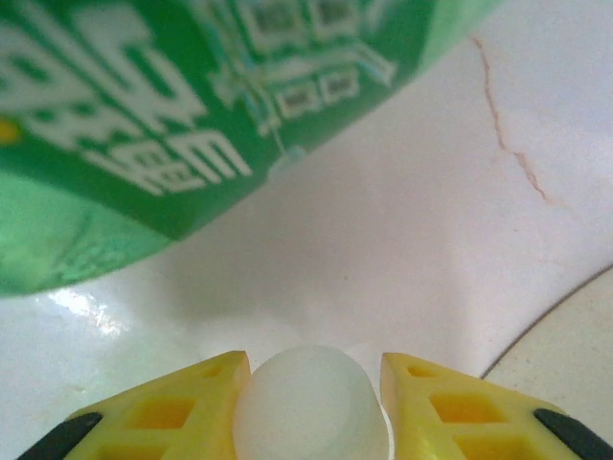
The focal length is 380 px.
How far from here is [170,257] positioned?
0.285ft

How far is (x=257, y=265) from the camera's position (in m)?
0.096

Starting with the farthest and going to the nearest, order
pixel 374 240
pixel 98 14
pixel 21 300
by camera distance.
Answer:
pixel 374 240, pixel 21 300, pixel 98 14

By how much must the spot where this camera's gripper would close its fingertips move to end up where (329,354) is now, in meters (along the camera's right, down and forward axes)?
(0.004, -0.004, 0.001)

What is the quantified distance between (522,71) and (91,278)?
11.6 centimetres

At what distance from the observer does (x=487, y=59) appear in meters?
0.091

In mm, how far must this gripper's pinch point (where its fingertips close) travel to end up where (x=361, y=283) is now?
30

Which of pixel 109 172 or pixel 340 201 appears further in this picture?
pixel 340 201

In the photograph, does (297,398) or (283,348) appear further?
(283,348)

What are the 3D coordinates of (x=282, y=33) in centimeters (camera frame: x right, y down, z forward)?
(-0.5, -3.7, 7.1)

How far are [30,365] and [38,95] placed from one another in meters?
0.063

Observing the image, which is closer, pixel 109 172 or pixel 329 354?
pixel 109 172

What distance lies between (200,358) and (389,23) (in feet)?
0.311

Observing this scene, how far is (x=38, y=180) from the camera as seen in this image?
0.226 feet

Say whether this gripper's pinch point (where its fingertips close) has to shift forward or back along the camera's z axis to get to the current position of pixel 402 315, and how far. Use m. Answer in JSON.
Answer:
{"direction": "forward", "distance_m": 0.031}

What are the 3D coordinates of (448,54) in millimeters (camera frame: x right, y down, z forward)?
(33, -41, 87)

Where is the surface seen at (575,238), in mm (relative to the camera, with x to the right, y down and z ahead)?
(98, 3, 137)

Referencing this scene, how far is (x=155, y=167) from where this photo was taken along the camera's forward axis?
0.076 metres

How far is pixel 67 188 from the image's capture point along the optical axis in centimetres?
7.2

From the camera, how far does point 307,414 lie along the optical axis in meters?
0.081

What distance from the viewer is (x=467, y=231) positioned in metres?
0.116

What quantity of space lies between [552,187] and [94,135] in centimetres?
12.8

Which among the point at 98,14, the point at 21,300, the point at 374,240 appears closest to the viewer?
the point at 98,14

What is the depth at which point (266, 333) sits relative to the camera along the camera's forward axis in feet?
0.353

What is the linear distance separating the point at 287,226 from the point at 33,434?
0.085 metres

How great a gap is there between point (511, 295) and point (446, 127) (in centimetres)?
7.9

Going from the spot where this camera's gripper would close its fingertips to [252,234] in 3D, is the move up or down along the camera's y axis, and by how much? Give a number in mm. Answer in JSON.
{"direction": "up", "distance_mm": 34}
